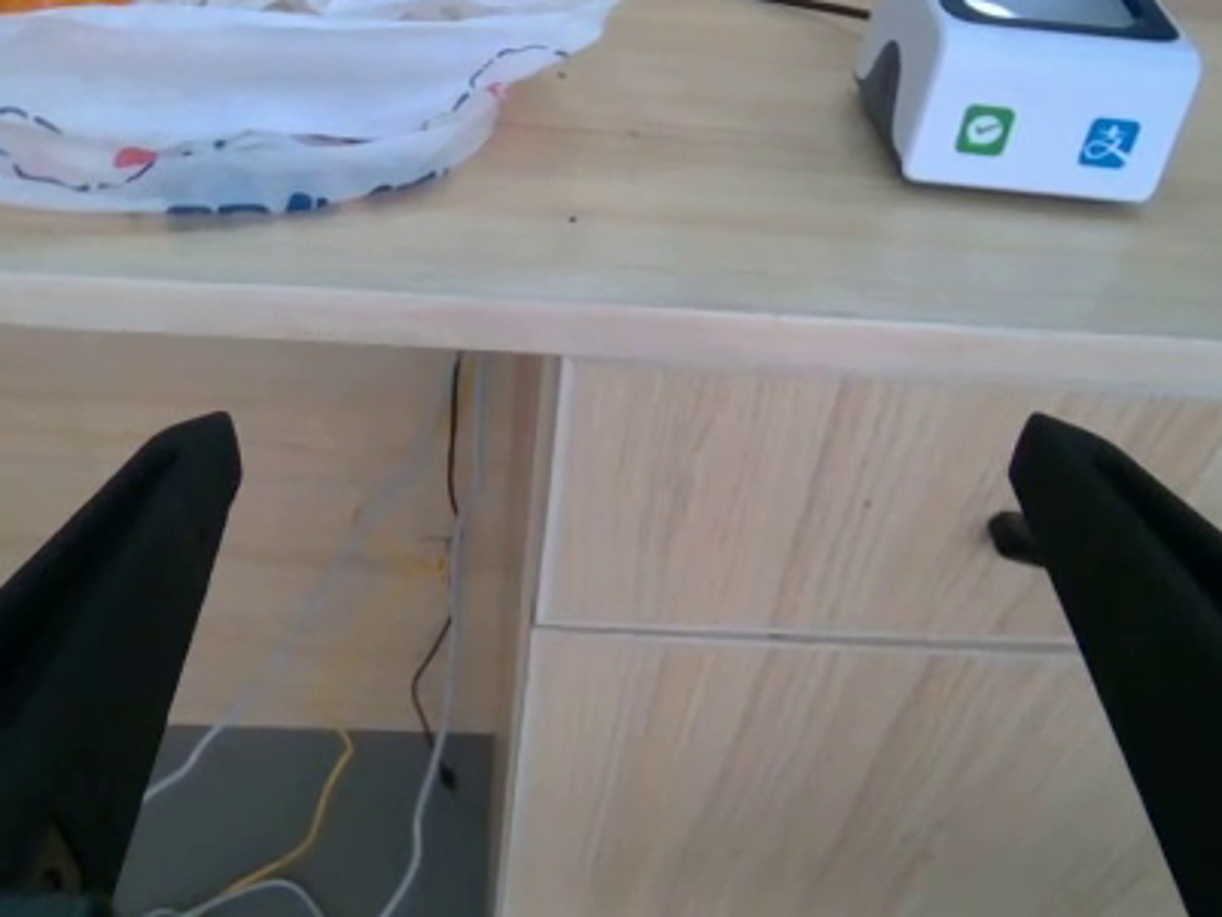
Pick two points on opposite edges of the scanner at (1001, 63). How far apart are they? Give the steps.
Real span ≈ 12.1 cm
Edges: (862, 49), (1198, 83)
Span in pixels = √((1198 − 862)² + (83 − 49)²) = 338 px
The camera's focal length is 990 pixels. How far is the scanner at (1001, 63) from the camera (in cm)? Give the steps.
Distance from the camera = focal length × real span ÷ span in pixels = 990 × 12.1 ÷ 338 = 35.4 cm
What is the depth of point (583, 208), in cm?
33.2
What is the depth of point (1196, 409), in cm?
32.3
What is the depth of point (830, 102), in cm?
41.8
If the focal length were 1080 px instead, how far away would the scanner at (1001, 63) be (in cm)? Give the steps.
Distance from the camera = focal length × real span ÷ span in pixels = 1080 × 12.1 ÷ 338 = 38.7 cm
